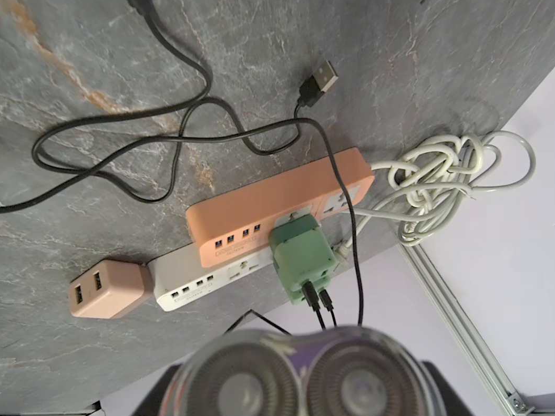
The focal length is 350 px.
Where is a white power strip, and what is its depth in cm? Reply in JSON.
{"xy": [185, 281], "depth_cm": 30.1}
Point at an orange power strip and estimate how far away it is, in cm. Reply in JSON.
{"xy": [234, 219], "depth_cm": 26.6}
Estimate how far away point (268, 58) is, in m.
0.190
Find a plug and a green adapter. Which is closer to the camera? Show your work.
Plug: pixel (318, 84), depth ≈ 21.1 cm
Green adapter: pixel (304, 259), depth ≈ 28.2 cm
Depths: 21.1 < 28.2
Answer: plug
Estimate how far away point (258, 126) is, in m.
0.231
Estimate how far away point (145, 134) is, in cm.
19.1
